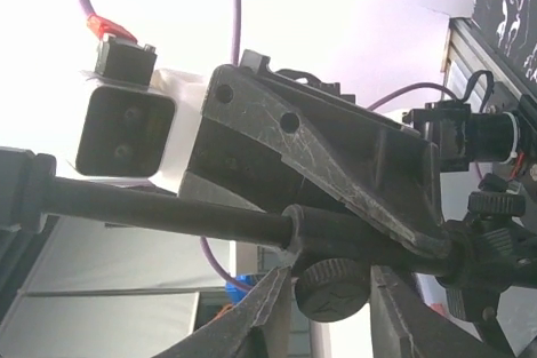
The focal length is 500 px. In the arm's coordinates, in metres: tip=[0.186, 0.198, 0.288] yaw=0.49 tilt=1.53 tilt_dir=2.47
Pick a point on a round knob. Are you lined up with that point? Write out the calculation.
Round knob: pixel (333, 286)
Spot straight below the gripper: (331, 271)
Gap right in the picture ≈ 0.005 m
Gap up in the picture ≈ -0.006 m
Picture right, in the arm's axes = (cos(yaw), sin(yaw)) = (cos(0.49), sin(0.49)) = (0.882, 0.471)
Picture up, in the arm's axes = (-sin(yaw), cos(yaw)) = (-0.471, 0.882)
Move = gap right * picture right + gap up * picture up = 0.005 * (0.882, 0.471) + (-0.006) * (-0.471, 0.882) = (0.007, -0.003) m
New position = tip + move = (0.186, 0.198) + (0.007, -0.003) = (0.193, 0.195) m
Distance to move = sqrt(0.007^2 + (-0.003)^2) = 0.008 m
Lined up (within 0.02 m)? 0.008 < 0.02, so yes
